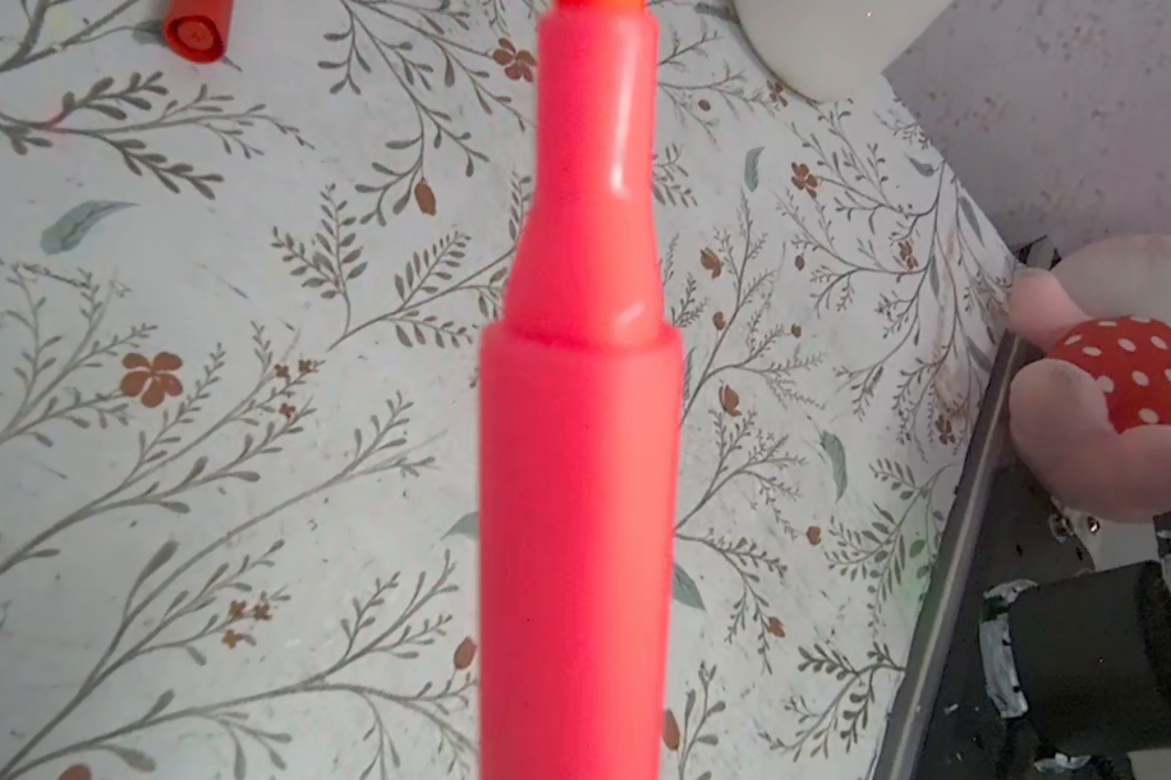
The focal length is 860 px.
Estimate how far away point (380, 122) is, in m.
0.272
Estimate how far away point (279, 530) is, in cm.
20.9
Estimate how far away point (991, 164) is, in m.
0.557
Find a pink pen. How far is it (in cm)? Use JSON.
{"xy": [578, 352], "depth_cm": 5.9}
